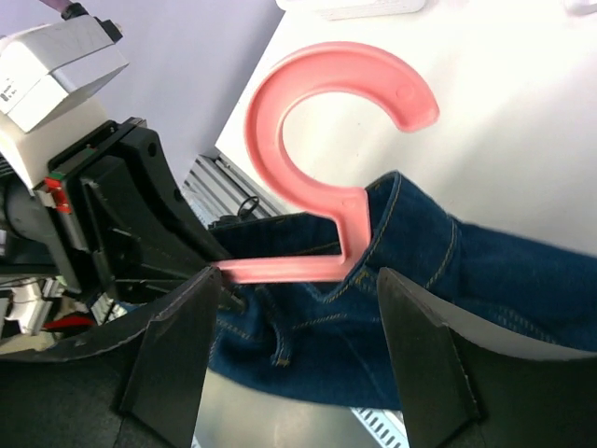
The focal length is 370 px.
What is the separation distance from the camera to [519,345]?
69 millimetres

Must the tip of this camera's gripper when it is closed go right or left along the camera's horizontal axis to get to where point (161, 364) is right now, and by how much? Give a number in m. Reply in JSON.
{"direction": "left", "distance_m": 0.032}

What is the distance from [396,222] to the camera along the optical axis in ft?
0.610

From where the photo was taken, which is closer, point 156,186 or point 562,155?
point 156,186

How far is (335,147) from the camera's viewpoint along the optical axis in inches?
25.16

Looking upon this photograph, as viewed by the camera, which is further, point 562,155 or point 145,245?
point 562,155

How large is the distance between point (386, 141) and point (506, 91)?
17.6 centimetres

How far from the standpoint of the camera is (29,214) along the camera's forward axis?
199 millimetres

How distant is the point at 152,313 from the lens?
9.6 centimetres

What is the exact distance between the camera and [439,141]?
53.3 cm

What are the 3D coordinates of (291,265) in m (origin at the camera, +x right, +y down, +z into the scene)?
(-0.006, 0.021, 0.210)

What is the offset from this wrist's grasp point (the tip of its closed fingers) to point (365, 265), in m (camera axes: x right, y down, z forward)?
(0.033, -0.001, 0.032)

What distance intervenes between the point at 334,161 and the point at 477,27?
0.287 metres

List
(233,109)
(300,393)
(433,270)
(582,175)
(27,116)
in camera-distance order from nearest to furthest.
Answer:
(27,116) → (433,270) → (300,393) → (582,175) → (233,109)

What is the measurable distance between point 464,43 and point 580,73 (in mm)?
158

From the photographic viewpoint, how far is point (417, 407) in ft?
0.326

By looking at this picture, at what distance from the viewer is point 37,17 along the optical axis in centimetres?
51.8

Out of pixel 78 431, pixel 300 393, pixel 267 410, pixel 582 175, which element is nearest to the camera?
pixel 78 431

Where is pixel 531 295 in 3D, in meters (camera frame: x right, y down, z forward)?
(0.125, 0.037, 0.198)

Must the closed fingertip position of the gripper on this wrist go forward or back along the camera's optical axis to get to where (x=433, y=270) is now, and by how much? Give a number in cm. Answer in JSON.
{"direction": "forward", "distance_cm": 4.3}

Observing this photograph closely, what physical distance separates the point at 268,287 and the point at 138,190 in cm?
10.4

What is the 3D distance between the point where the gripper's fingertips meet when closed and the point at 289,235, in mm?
182

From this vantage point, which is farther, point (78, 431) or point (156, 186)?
point (156, 186)

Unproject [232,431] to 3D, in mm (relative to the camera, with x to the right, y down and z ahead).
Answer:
(-135, 394, 701)

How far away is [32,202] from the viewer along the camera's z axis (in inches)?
7.68

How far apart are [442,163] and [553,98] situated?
15.2 cm

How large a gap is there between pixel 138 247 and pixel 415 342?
160 mm
